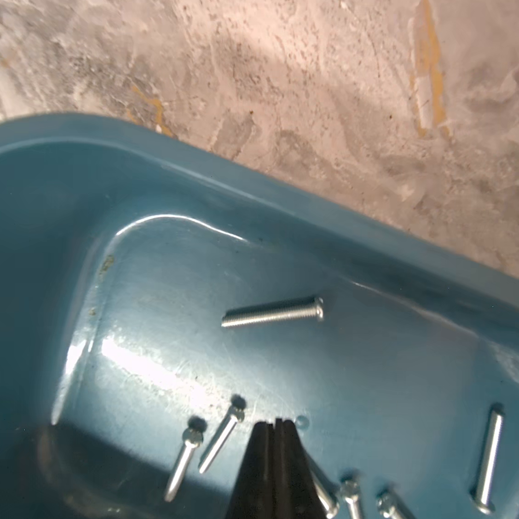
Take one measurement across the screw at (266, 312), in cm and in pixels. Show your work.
Actual size: about 4.2 cm
Opposite edges: (225, 315), (323, 308)
Size in the image = sqrt((323 - 225)^2 + (315 - 308)^2) = 98 px
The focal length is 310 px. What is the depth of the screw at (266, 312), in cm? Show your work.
Depth = focal length * actual size / size in the image = 310 * 4.2 / 98 = 13.3 cm
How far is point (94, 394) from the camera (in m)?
0.136
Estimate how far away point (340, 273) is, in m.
0.133
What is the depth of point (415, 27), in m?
0.124
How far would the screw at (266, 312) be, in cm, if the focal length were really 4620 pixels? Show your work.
Depth = focal length * actual size / size in the image = 4620 * 4.2 / 98 = 198.0 cm
